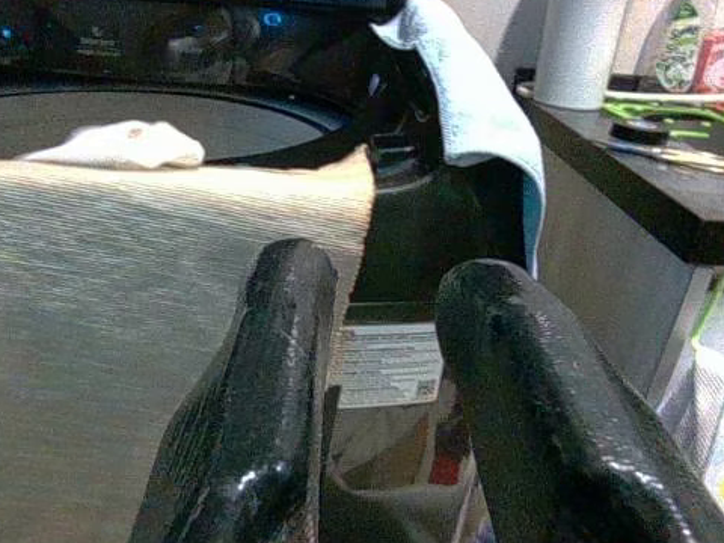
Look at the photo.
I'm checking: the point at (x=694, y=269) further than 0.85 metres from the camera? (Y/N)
N

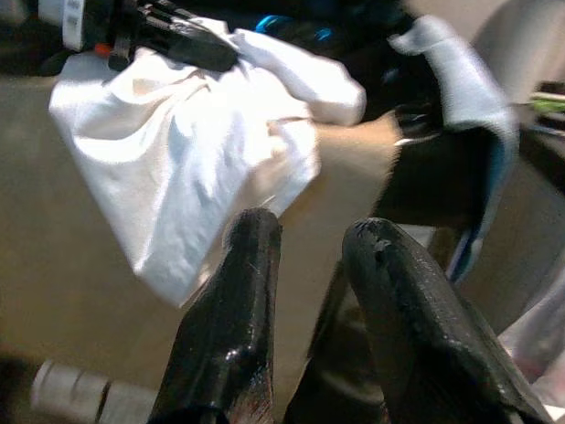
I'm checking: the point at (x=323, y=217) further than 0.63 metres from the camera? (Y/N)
N

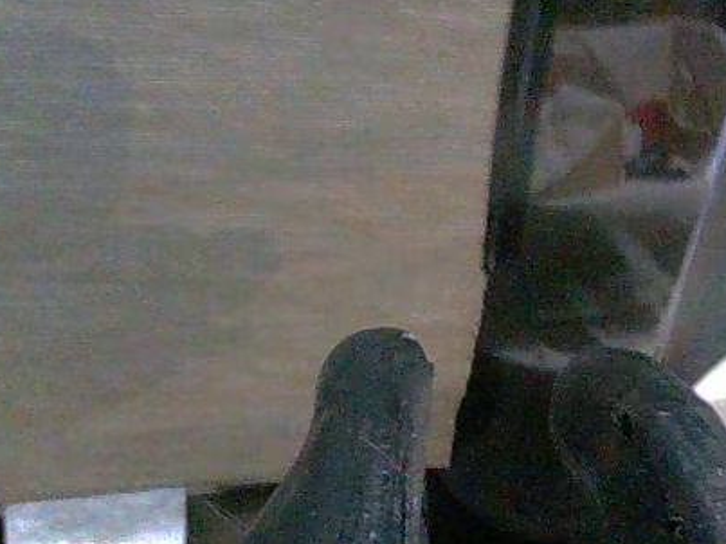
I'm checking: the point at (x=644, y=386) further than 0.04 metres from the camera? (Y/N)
Y

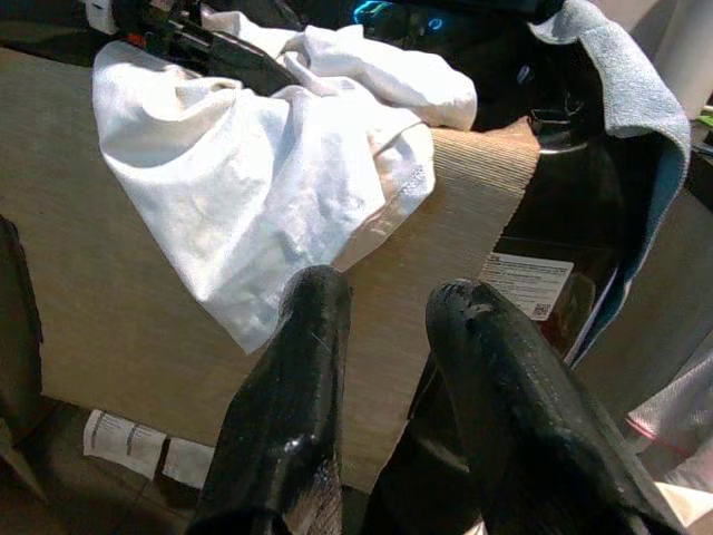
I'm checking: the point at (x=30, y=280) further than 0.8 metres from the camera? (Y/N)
N

